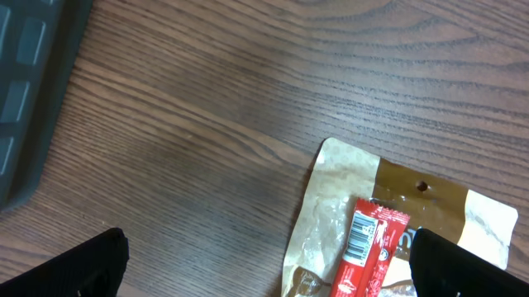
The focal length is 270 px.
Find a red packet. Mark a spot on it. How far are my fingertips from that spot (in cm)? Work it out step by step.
Where the fingertips would meet: at (263, 243), depth ≈ 9.5 cm
Red packet: at (378, 223), depth ≈ 17.1 cm
Ahead = object depth − fingertip depth = 17.1 − 9.5 = 7.6 cm
Right of the fingertips ≈ 7.3 cm
Down from the fingertips ≈ 1.4 cm
Distance = √(ahead² + right² + down²) = √(7.6² + 7.3² + 1.4²) = 10.6 cm
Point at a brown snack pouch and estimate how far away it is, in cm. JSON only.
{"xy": [445, 207], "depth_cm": 18.9}
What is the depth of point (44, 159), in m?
0.208
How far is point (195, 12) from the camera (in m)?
0.194
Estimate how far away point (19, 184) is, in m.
0.188
